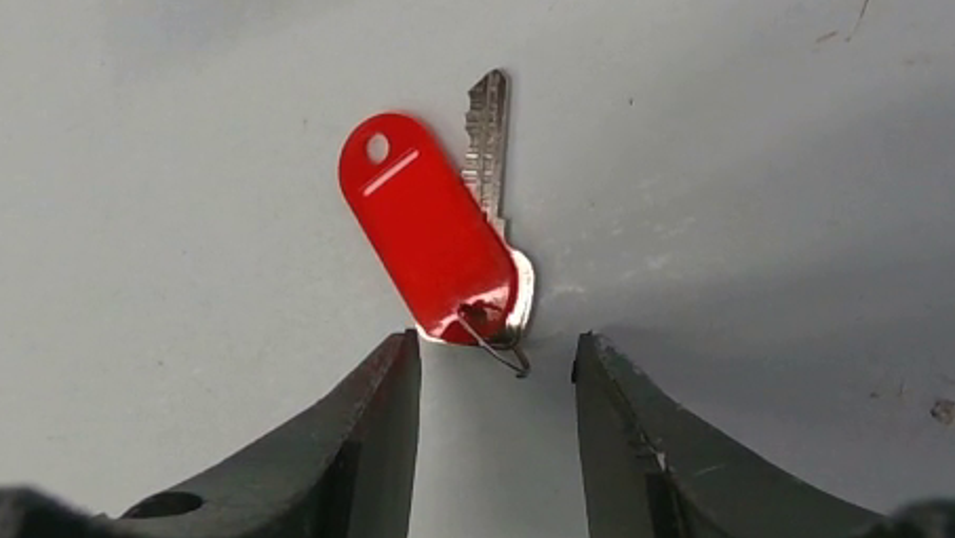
For the red key, the width is 22 mm.
Physically, the red key is about 49 mm in length.
From the lens, the red key is about 156 mm away.
